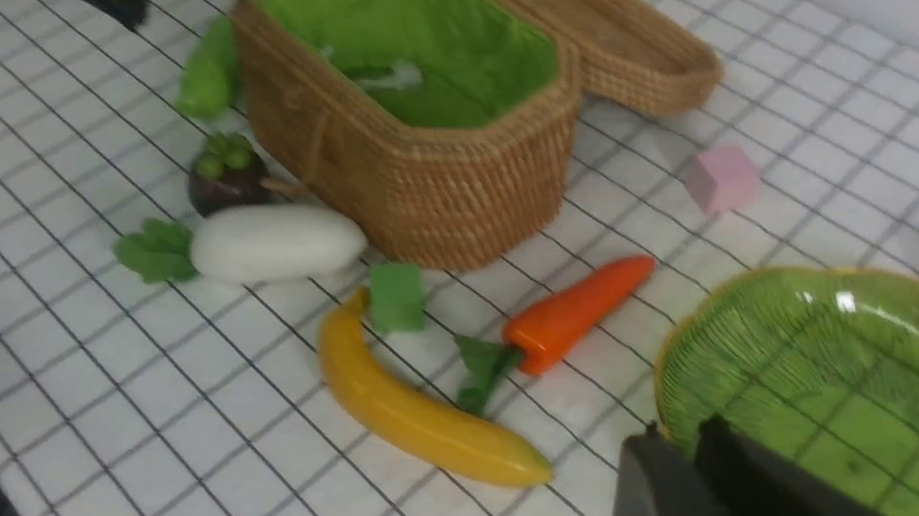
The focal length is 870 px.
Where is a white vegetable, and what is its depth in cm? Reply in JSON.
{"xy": [260, 242], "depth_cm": 62.5}
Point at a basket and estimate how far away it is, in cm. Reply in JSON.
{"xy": [449, 192], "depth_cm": 58.7}
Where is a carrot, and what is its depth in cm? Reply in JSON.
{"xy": [556, 322], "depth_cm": 57.6}
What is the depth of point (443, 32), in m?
0.729
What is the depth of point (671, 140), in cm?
72.0
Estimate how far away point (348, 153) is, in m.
0.632
